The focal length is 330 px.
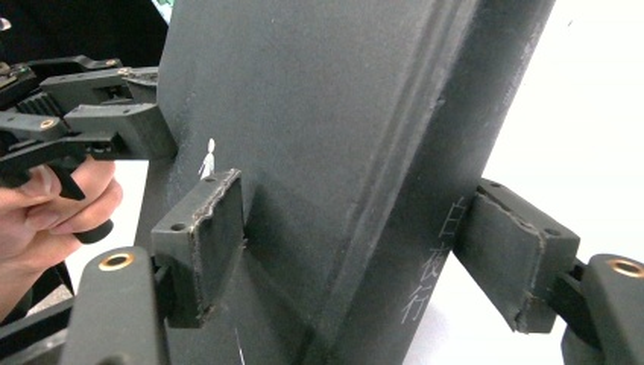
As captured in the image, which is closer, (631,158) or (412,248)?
(412,248)

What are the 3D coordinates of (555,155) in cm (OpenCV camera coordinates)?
(14.2, -1.6, 19.9)

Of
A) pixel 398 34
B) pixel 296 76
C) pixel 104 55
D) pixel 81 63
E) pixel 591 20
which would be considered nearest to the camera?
pixel 398 34

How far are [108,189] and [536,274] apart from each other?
0.250 m

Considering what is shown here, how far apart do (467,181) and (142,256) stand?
6.9cm

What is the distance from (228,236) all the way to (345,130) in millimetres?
41

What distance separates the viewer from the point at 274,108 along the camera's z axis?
94mm

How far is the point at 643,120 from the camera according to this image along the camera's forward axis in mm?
195

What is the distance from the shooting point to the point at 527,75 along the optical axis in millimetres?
265

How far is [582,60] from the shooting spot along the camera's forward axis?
255mm

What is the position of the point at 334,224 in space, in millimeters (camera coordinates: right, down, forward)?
(3, 9, 73)

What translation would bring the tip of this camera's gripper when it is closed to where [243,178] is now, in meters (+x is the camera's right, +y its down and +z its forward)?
(-0.033, -0.008, -0.009)

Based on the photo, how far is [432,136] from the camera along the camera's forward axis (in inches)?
2.85

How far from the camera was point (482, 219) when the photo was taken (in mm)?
80

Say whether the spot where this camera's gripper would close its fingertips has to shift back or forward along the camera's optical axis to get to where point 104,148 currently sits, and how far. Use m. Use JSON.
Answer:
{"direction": "forward", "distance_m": 0.035}

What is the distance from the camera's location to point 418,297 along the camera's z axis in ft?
0.306

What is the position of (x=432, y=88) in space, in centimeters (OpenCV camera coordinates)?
(2.1, -1.7, 6.1)

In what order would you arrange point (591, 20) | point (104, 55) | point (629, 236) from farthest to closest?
point (104, 55) > point (591, 20) > point (629, 236)

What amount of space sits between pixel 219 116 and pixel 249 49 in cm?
3.1

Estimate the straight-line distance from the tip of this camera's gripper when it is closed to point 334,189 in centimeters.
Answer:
3.9

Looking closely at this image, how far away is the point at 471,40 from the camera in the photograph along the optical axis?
61 millimetres

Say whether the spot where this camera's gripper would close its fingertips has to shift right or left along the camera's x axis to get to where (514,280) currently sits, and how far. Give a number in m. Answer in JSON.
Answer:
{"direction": "right", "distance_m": 0.033}

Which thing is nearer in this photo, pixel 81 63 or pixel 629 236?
pixel 629 236

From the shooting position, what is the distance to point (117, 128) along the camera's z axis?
0.146 m

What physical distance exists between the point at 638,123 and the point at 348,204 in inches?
8.79

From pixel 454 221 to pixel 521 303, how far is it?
2.1cm

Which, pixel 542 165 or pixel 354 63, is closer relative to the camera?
pixel 354 63
